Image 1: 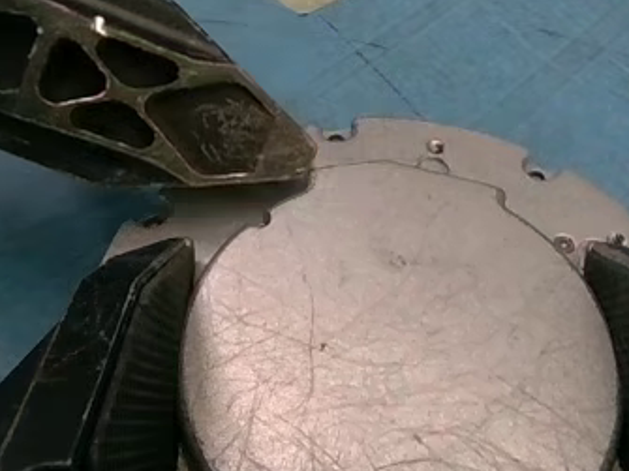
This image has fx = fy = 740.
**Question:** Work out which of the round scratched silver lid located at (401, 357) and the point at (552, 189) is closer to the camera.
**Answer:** the round scratched silver lid located at (401, 357)

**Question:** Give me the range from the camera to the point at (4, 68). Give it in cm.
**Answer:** approx. 9.3 cm

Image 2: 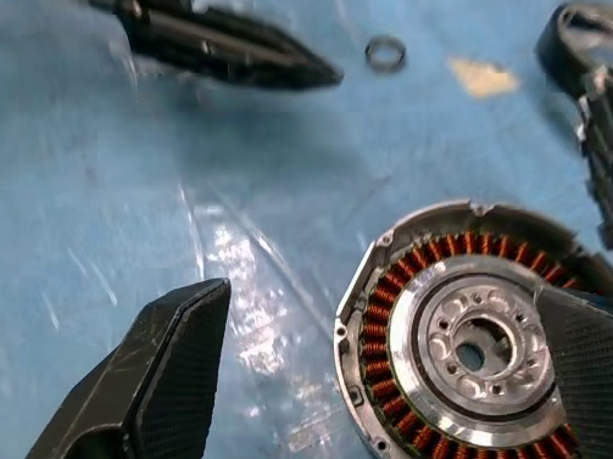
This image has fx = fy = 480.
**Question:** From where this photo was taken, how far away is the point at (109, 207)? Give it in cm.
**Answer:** approx. 20.7 cm

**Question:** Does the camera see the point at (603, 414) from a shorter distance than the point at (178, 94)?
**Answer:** yes

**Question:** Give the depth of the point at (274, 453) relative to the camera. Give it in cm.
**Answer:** approx. 16.1 cm

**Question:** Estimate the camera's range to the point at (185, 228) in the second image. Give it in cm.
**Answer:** approx. 20.0 cm

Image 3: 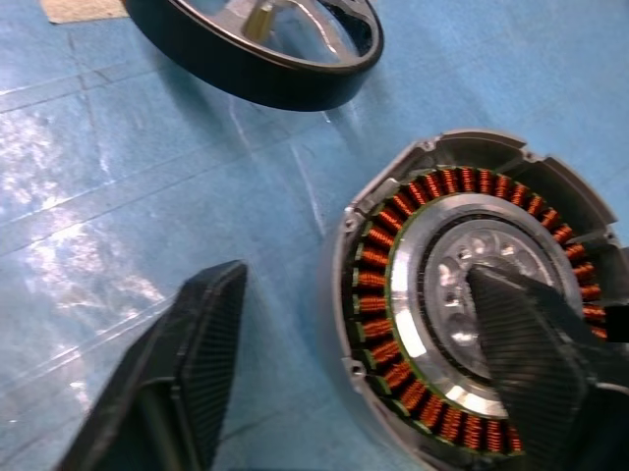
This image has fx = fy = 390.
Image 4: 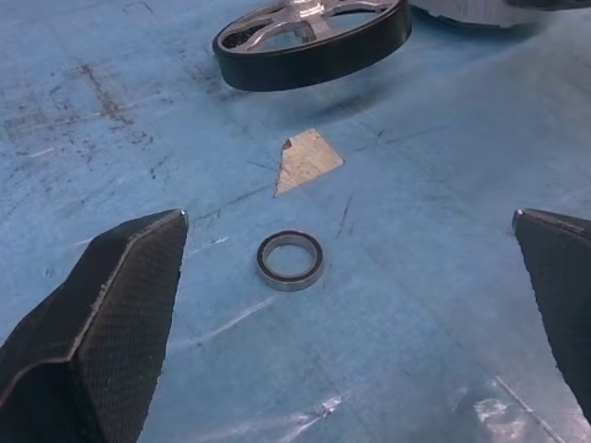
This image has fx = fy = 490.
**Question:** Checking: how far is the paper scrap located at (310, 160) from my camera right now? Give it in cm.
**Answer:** approx. 17.7 cm

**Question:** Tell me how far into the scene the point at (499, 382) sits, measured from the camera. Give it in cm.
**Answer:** approx. 11.8 cm

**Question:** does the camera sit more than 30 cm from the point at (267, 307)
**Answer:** no

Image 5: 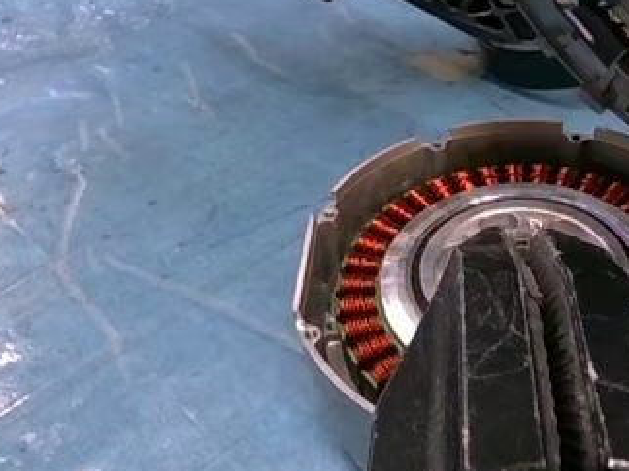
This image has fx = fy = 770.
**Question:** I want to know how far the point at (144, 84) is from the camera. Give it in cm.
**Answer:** approx. 29.6 cm

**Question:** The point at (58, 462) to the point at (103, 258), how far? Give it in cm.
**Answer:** approx. 6.3 cm

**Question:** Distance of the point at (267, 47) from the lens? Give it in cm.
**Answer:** approx. 30.7 cm

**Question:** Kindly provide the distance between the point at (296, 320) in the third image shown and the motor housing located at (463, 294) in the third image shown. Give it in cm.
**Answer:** approx. 4.7 cm

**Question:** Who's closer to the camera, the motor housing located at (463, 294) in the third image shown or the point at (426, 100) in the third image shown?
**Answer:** the motor housing located at (463, 294) in the third image shown

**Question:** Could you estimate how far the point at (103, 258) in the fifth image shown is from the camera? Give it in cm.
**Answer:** approx. 22.5 cm

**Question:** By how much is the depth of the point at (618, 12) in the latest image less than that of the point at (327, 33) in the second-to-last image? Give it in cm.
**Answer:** 2.9 cm

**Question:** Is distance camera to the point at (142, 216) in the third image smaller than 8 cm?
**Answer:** no

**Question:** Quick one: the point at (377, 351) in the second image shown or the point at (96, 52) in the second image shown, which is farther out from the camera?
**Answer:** the point at (96, 52) in the second image shown

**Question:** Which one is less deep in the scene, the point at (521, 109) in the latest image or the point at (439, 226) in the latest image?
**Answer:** the point at (439, 226) in the latest image

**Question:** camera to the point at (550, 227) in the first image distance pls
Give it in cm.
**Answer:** approx. 11.2 cm

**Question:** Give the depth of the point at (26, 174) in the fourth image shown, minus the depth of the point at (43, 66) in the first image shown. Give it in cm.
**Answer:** 8.3 cm

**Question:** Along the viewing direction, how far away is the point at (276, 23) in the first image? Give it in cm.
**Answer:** approx. 20.2 cm

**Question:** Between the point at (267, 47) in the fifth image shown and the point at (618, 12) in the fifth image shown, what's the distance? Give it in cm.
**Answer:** approx. 18.3 cm

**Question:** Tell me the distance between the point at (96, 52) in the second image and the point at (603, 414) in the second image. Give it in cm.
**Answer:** approx. 25.9 cm

